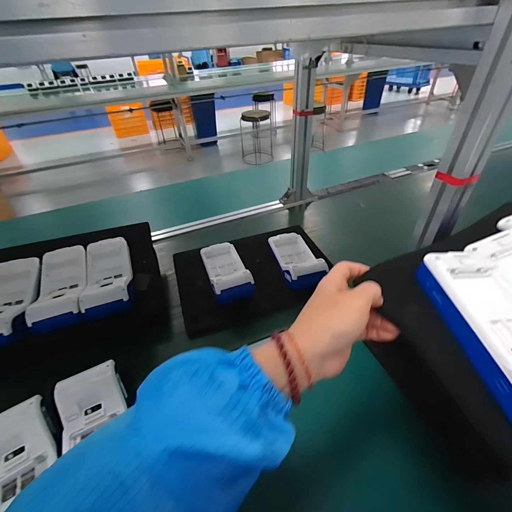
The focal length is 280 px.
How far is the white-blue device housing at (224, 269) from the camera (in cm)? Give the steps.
Edges: (217, 243), (238, 300)
Physical size: about 13.2 cm
Size in the image = sqrt((238 - 217)^2 + (300 - 243)^2) = 61 px
Distance = focal length * physical size / size in the image = 280 * 13.2 / 61 = 60.6 cm
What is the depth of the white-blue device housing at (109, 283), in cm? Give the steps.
Edges: (110, 238), (101, 317)
Physical size: about 15.6 cm
Size in the image = sqrt((110 - 101)^2 + (317 - 238)^2) = 80 px
Distance = focal length * physical size / size in the image = 280 * 15.6 / 80 = 54.6 cm
